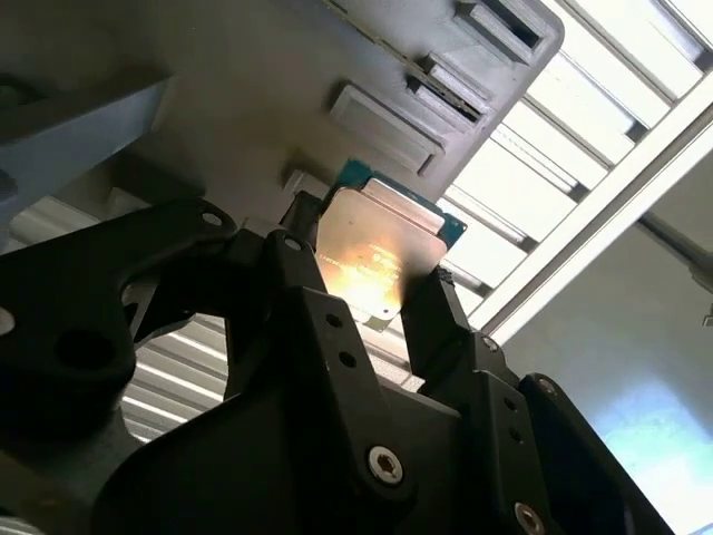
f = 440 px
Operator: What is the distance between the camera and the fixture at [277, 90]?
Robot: About 20.9 cm.
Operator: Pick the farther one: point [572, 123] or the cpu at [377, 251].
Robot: Point [572, 123].
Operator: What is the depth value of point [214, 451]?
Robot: About 6.2 cm.
